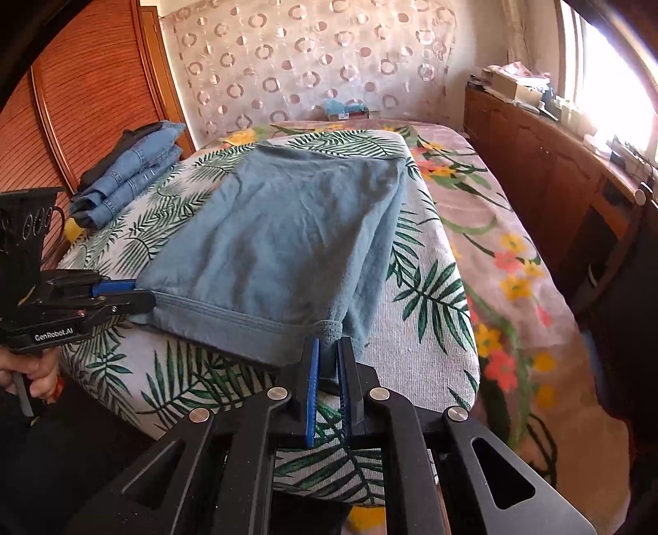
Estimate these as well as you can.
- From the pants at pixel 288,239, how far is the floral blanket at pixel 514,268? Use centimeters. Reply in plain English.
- Best guess: 55.4 cm.
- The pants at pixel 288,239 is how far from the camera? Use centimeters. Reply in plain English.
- The camera is 21.0 cm from the pants at pixel 288,239.
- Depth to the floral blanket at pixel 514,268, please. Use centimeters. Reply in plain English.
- About 48.7 cm from the camera.
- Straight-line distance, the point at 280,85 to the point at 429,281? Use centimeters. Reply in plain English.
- About 211.3 cm apart.
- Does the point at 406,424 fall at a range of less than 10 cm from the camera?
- Yes
